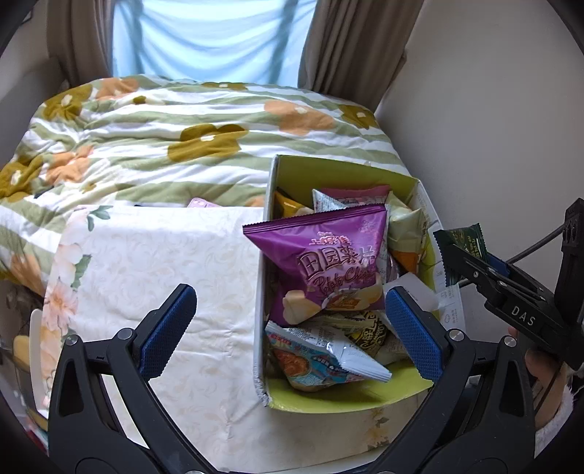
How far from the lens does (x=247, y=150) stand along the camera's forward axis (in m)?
0.727

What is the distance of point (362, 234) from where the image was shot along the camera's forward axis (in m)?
0.201

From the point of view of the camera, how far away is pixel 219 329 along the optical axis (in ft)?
0.908

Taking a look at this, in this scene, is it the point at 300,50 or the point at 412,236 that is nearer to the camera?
the point at 412,236

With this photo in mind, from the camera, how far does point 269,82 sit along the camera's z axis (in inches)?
47.55

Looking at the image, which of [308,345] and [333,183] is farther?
[333,183]

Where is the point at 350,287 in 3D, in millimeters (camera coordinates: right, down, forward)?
(50, 55, 183)

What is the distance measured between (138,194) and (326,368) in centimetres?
66.1

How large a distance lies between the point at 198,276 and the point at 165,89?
0.999 m

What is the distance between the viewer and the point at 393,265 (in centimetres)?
28.9

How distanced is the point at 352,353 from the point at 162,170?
27.58 inches

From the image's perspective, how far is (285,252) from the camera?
0.635ft

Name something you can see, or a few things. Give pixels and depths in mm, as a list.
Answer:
- pale floral cloth [164, 263]: 309 mm
- purple potato-chip bag [329, 263]: 186 mm

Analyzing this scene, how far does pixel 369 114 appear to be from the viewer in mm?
1087

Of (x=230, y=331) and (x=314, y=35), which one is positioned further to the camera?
(x=314, y=35)

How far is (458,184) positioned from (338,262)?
79.2 centimetres

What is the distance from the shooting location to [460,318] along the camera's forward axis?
0.207 m

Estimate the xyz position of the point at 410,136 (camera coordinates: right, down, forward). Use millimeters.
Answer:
(592, -434, 955)
